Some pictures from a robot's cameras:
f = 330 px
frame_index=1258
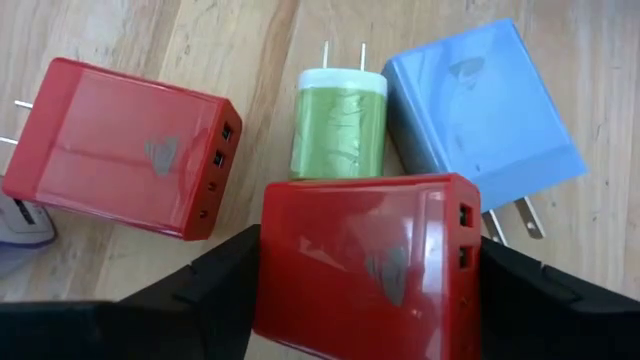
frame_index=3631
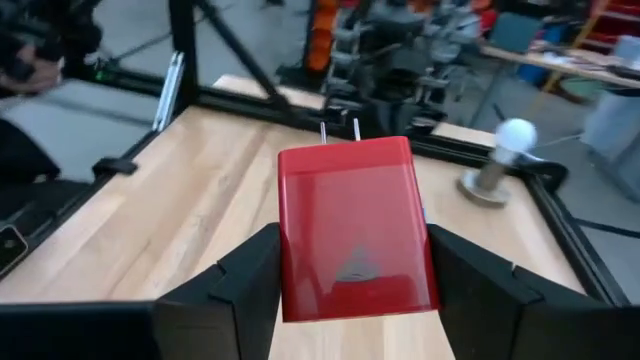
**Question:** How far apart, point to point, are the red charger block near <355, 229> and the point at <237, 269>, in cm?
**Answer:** Close to 4.0 cm.

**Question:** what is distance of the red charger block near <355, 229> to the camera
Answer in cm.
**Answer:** About 10.0 cm from the camera.

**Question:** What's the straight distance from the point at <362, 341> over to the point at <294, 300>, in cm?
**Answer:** Looks like 30.4 cm.

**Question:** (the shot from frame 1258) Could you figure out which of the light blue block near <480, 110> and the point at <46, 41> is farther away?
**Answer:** Looks like the point at <46, 41>.

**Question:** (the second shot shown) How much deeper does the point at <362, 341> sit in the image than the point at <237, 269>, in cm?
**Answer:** It's 28.6 cm deeper.

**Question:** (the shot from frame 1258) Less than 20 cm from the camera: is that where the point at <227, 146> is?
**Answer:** Yep

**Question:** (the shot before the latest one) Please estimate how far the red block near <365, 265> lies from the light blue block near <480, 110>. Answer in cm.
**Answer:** Straight line: 5.7 cm.

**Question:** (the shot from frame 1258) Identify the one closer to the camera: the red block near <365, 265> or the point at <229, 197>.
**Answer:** The nearer one is the red block near <365, 265>.

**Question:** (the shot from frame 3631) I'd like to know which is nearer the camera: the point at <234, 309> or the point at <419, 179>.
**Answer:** The point at <234, 309>.

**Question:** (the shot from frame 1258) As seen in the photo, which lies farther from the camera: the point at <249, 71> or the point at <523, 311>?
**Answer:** I think the point at <249, 71>.

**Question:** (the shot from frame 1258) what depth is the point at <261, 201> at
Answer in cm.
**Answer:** The camera is 11.7 cm from the point at <261, 201>.

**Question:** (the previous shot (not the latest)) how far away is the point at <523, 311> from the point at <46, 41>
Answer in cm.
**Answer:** Roughly 17.9 cm.

